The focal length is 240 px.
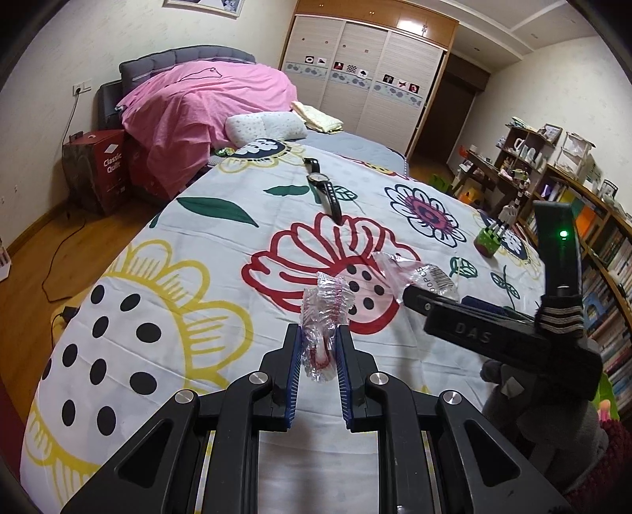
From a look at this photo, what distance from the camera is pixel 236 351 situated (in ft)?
0.503

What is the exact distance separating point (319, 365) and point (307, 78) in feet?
12.930

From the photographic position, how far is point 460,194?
2.438 meters

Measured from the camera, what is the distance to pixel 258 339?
6.45 inches

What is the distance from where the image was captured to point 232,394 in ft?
0.223

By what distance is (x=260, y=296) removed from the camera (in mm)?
189

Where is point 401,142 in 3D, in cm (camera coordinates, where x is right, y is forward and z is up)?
(121.5, 303.0, 180.8)

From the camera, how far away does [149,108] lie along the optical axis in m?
0.898

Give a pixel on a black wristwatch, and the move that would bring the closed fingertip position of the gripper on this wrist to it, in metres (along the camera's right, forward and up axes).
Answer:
(326, 190), offset (0.013, 0.179, 0.138)

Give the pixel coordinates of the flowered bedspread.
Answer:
(158,277)

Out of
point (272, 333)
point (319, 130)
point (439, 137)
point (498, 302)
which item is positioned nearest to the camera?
point (272, 333)

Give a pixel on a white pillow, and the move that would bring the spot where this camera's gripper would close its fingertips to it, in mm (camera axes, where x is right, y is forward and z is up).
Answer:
[265,127], offset (-306, 1119, 873)

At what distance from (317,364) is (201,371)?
0.082 metres

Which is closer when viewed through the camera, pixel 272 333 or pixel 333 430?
pixel 333 430

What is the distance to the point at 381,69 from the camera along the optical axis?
2.448 meters

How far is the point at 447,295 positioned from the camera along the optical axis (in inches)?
8.04

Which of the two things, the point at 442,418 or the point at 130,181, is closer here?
the point at 442,418

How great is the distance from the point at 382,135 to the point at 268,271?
140.49 inches

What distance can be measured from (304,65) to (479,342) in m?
4.007

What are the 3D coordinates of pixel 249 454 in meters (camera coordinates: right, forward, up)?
(-0.017, 0.046, -0.046)
